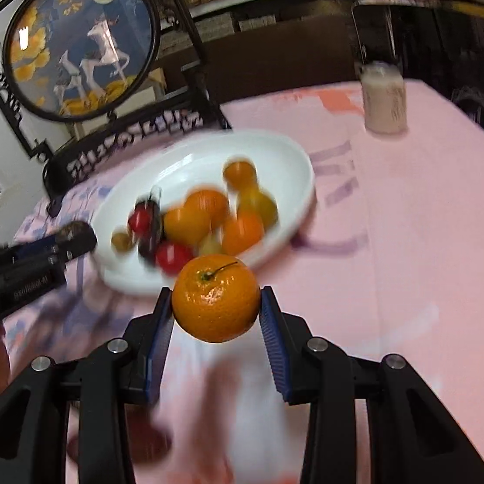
Query: Measure the width of the mandarin from the image.
Result: I'd estimate 3.7 cm.
Query: Need depth of the mandarin from the camera.
Result: Around 10.1 cm.
